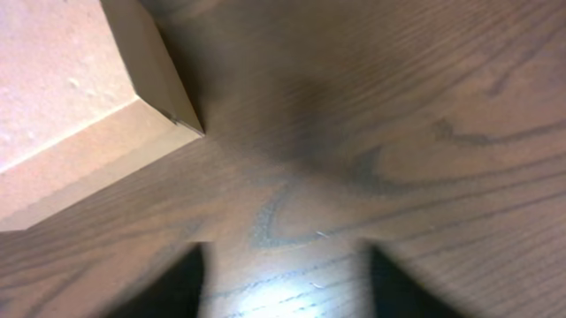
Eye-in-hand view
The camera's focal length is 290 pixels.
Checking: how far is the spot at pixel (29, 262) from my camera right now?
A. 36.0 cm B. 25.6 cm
B
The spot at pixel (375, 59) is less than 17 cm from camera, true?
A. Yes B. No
B
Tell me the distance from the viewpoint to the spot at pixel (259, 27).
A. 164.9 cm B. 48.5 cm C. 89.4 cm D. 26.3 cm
D
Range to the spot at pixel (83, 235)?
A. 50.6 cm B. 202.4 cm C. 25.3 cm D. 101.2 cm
C
